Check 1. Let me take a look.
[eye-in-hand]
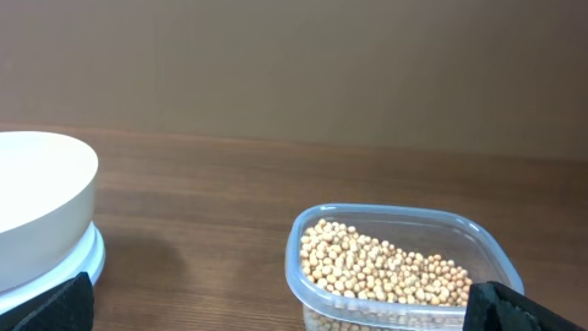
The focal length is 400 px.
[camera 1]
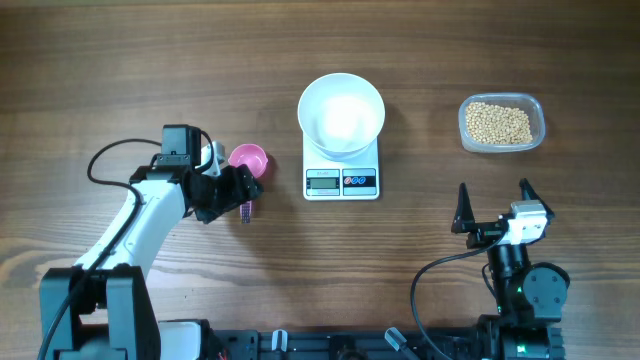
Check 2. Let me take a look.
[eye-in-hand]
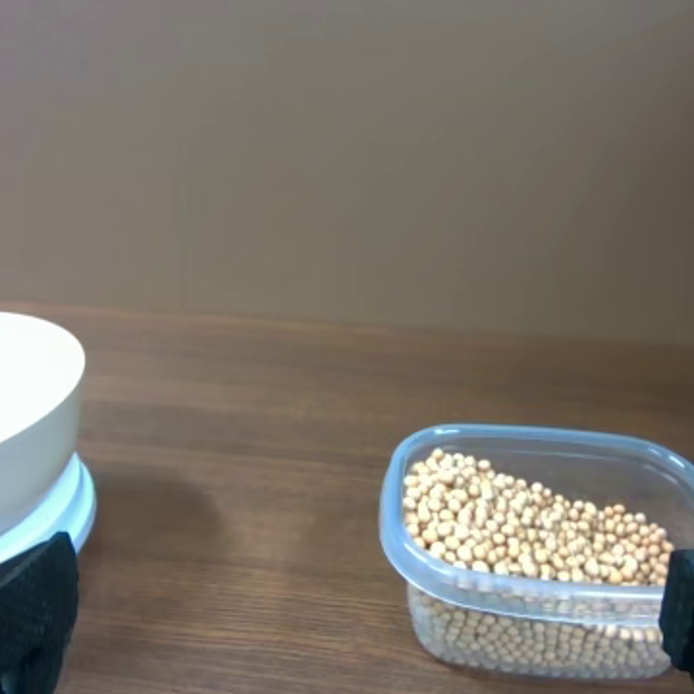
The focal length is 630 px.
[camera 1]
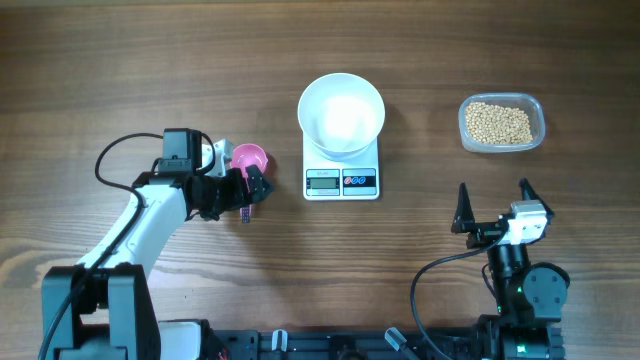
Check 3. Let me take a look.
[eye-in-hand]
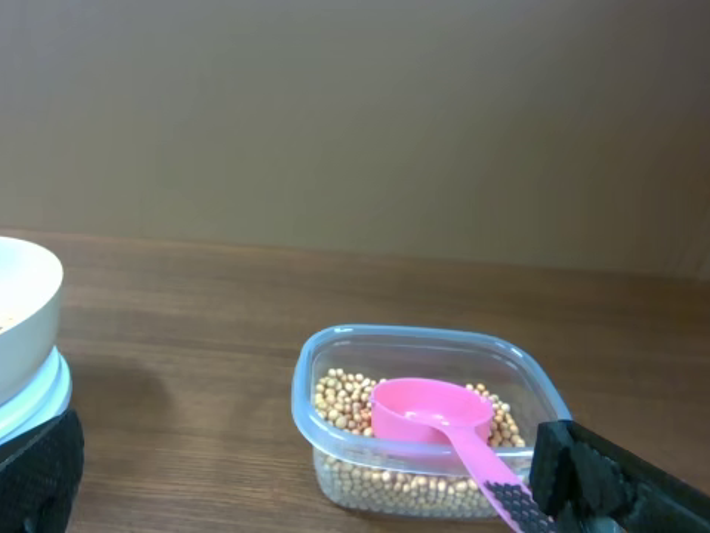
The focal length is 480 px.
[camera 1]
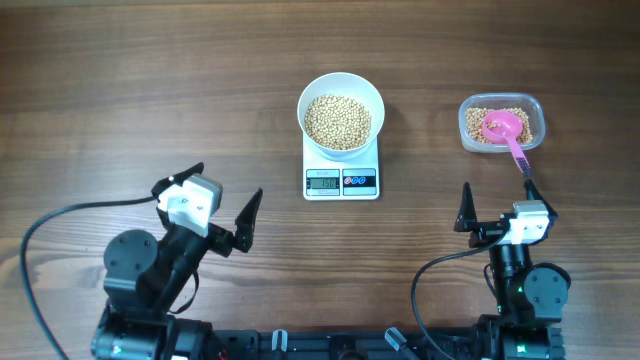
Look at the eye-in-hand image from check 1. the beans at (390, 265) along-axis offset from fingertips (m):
0.176
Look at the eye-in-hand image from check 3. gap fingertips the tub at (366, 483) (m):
0.194
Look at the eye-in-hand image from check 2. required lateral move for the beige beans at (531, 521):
right
